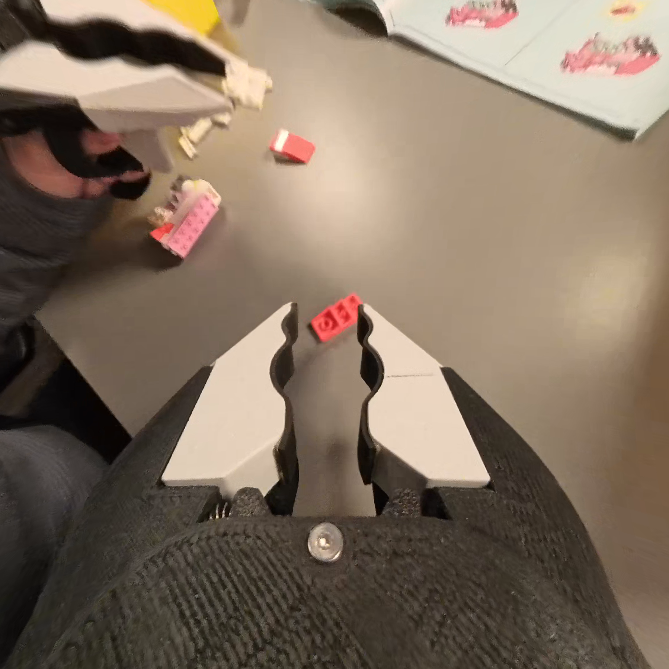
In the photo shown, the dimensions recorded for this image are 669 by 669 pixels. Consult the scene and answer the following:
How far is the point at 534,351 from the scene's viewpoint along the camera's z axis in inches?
6.19

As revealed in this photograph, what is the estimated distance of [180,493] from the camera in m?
0.06

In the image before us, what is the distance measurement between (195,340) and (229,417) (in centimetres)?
15.5

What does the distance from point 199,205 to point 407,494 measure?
0.770 feet

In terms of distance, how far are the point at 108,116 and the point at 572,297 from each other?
242 millimetres

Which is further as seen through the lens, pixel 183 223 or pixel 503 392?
pixel 183 223

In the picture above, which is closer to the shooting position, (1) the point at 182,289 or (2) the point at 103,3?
(2) the point at 103,3

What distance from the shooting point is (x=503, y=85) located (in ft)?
0.67

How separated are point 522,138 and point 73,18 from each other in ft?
0.81

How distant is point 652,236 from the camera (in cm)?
15.7

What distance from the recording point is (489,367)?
0.527ft

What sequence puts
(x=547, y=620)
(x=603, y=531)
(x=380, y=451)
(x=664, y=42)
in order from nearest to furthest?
(x=547, y=620), (x=380, y=451), (x=603, y=531), (x=664, y=42)

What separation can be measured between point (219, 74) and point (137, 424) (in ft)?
0.71

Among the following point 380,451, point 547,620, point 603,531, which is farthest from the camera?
point 603,531

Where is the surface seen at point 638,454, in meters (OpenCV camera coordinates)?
(0.135, 0.053, 0.136)

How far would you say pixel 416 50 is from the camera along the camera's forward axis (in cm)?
23.1

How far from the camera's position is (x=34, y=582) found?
0.568 ft

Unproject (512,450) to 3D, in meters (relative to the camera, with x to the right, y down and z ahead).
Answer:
(0.041, 0.027, 0.070)

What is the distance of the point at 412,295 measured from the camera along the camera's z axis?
0.18 metres

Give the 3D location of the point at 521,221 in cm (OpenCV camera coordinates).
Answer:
(10.8, -6.6, 17.7)

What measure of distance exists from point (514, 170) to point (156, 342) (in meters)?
0.27

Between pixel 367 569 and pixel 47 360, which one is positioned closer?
pixel 367 569

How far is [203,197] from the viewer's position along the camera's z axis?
219 millimetres
